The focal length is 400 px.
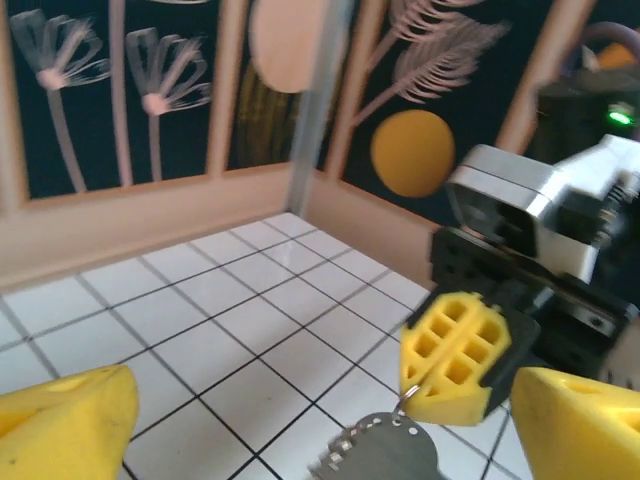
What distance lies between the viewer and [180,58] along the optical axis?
63.1cm

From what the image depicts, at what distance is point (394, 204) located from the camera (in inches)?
34.41

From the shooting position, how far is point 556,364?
20.6cm

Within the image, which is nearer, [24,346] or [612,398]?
[612,398]

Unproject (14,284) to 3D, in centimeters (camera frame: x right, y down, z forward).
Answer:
(-43.9, 6.1, 56.6)

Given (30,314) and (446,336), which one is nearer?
(446,336)

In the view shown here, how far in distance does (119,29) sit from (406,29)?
51.4cm

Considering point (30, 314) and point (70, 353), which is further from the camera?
point (30, 314)

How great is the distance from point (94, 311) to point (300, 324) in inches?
11.58

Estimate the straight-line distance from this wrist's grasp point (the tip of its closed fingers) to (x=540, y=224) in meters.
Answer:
0.12

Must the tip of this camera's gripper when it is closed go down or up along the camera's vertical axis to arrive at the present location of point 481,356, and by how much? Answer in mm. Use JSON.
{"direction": "down", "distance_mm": 20}

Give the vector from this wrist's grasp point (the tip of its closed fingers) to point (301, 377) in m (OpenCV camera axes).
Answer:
(-0.023, 0.146, 0.432)

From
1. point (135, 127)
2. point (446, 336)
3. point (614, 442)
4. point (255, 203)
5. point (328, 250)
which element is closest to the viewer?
point (614, 442)

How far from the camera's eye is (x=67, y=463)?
7.0 centimetres

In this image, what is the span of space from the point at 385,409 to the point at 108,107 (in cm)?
57.7

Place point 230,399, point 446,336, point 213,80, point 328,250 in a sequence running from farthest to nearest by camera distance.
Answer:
point 328,250 → point 213,80 → point 230,399 → point 446,336

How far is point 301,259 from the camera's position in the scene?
0.79 meters

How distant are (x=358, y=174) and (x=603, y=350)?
2.476 feet

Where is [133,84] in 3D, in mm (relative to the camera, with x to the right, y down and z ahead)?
(-278, -237, 591)

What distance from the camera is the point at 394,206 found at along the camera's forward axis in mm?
875

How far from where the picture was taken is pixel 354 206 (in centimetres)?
93.6

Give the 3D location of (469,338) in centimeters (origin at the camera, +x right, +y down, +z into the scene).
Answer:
(7.2, 4.6, 18.9)

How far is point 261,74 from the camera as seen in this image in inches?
30.52

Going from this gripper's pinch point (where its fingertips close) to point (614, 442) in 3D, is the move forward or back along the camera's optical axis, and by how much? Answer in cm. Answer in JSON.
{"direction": "back", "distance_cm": 3.0}

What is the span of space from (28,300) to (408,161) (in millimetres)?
703

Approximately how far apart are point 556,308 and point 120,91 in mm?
619

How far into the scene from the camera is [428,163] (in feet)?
2.65
